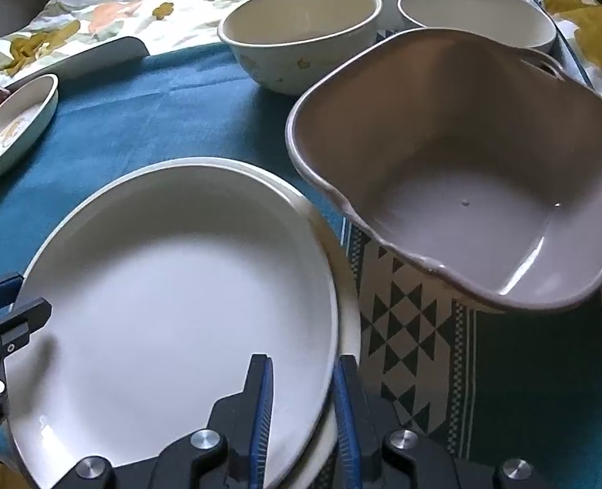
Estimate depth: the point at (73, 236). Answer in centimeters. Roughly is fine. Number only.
18
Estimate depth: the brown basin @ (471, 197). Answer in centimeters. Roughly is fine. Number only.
19
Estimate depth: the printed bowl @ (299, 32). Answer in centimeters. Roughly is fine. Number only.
27
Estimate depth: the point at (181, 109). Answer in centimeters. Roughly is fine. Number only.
29
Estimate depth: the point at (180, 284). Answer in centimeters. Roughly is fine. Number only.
17
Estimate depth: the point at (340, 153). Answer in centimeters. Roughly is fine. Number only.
17
